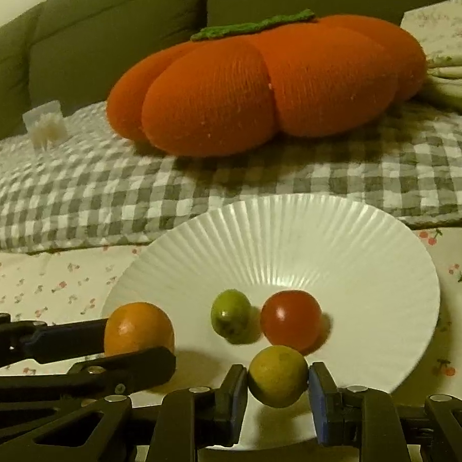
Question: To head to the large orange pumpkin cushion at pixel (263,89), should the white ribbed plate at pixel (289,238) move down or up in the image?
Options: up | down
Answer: up

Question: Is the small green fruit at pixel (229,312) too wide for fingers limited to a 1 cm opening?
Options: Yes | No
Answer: Yes

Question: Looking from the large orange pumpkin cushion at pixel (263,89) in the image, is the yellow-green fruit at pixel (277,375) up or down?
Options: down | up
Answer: down

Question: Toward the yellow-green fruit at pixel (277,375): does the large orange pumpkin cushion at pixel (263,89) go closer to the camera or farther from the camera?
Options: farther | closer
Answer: closer

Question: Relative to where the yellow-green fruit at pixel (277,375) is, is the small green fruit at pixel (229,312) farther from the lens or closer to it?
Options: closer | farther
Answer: farther

